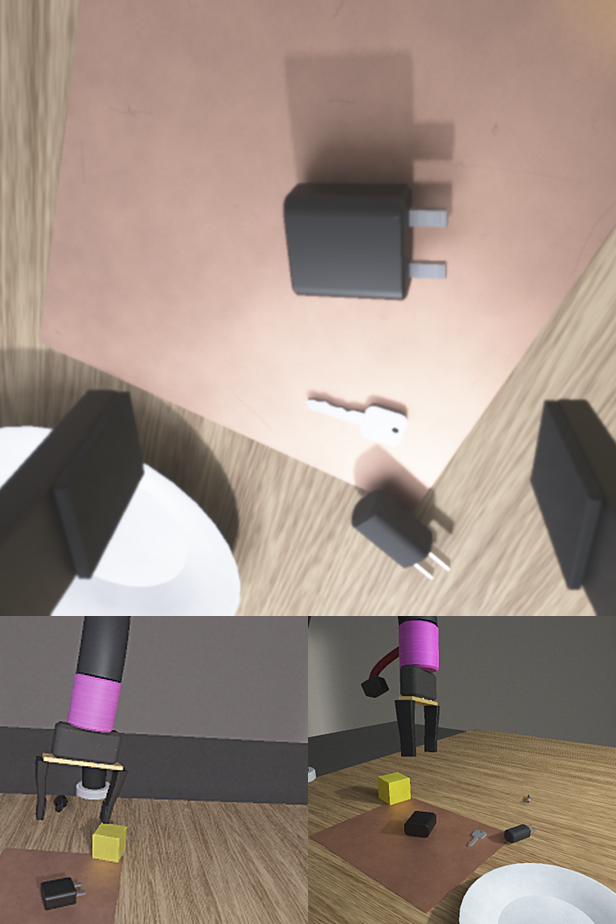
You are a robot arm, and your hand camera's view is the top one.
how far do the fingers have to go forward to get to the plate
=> around 6.8 in
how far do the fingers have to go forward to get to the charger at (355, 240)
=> around 4.3 in
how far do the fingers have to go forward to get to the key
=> around 5.4 in
